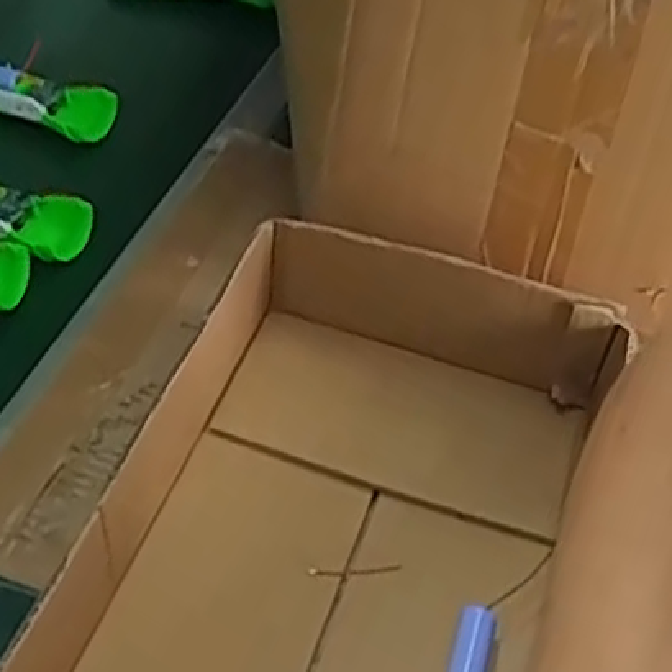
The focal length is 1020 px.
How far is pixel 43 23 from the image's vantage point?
4.265ft

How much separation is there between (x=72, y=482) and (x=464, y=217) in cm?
26.3

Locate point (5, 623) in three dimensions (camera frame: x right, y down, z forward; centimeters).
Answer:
(-16.0, 13.9, 49.6)

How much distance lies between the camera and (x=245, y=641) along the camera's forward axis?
0.485 m

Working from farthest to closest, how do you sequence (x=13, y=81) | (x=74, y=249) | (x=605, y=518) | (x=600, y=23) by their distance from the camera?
(x=13, y=81), (x=74, y=249), (x=600, y=23), (x=605, y=518)

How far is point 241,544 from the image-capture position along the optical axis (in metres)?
0.515

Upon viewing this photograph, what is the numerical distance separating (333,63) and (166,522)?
0.851ft

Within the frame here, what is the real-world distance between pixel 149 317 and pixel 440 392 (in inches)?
7.10

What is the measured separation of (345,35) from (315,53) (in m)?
0.031

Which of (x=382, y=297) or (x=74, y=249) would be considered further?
(x=74, y=249)

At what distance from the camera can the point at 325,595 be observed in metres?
0.512

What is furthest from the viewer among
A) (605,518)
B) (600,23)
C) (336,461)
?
(336,461)

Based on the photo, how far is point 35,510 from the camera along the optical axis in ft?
1.737

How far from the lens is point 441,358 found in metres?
0.605

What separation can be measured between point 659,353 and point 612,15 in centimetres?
19.0

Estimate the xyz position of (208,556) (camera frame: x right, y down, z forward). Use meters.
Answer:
(-0.062, 0.108, 0.505)

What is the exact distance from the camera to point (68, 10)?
1282mm

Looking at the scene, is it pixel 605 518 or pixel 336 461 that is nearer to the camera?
pixel 605 518

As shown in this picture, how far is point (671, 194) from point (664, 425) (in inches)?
21.89

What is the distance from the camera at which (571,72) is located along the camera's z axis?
1.714ft

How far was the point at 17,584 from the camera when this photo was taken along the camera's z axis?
50.5cm

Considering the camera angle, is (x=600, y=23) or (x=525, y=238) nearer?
(x=600, y=23)

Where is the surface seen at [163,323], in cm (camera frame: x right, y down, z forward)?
(-10.5, -0.8, 62.0)
